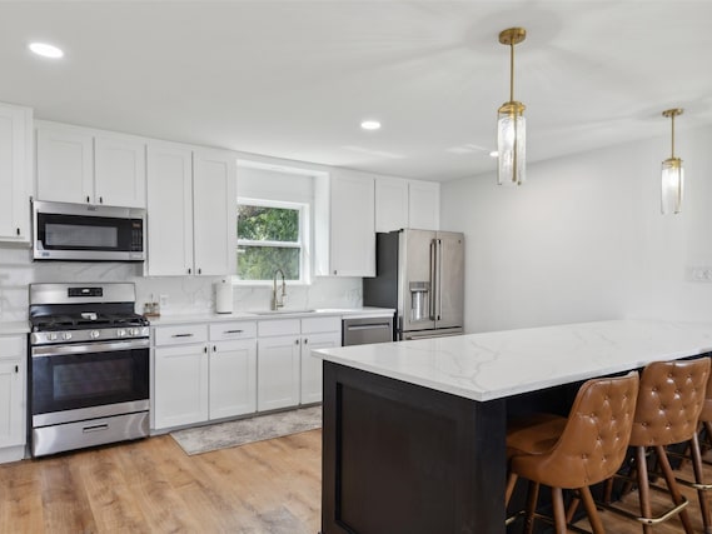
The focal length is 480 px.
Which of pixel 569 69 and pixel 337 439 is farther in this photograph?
pixel 569 69

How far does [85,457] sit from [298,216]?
9.50 feet

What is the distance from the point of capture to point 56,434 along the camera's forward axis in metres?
3.21

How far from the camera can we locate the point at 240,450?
338cm

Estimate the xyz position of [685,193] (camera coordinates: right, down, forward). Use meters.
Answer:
(2.53, -0.57, 3.70)

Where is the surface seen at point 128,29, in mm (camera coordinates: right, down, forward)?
(-1035, -1080, 2158)

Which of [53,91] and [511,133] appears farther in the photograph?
[53,91]

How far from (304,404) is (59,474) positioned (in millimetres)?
2011

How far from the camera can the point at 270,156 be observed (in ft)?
14.7

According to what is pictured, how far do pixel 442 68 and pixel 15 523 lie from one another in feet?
10.6

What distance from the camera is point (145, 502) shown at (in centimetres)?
262

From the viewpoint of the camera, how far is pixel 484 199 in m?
5.22

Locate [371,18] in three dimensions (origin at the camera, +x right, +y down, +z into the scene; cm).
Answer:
(7, -109, 208)

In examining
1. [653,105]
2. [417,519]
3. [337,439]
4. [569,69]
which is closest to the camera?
[417,519]

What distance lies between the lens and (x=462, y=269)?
535cm

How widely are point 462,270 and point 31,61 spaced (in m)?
4.22

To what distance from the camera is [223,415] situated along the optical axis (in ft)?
12.9

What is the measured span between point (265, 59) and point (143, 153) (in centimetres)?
184

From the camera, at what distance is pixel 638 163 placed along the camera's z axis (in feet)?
13.0

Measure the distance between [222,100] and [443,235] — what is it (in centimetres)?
290

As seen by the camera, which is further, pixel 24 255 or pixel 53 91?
pixel 24 255

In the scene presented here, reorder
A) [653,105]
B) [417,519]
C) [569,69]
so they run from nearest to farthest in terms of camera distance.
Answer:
[417,519], [569,69], [653,105]

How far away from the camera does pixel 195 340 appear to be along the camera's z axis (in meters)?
3.79
